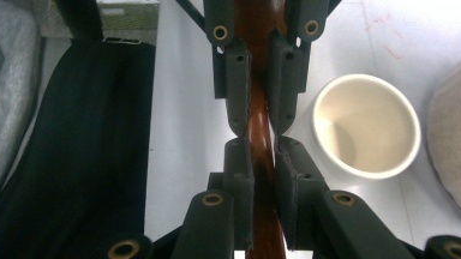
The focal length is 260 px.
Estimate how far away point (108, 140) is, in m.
0.296
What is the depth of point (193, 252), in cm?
5.3
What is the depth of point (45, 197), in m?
0.260
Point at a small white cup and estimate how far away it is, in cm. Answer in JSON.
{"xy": [366, 126], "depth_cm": 18.5}
